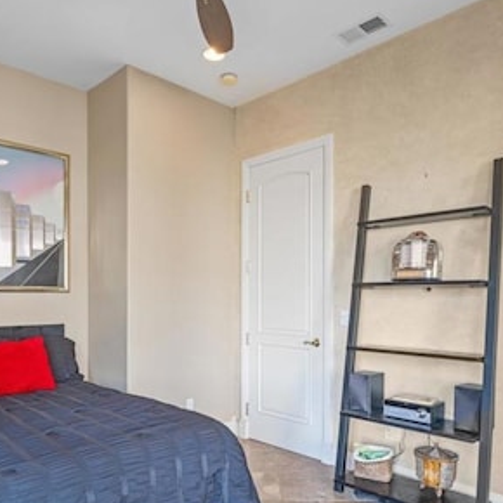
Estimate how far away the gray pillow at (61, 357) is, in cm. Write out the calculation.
Edges: (56, 333), (69, 381)
True size ≈ 34.5 cm
Size in the image = √((69 − 56)² + (381 − 333)²) = 50 px
Focal length ≈ 480 px
Distance from the camera = focal length × true size / size in the image = 480 × 34.5 / 50 = 331.2 cm
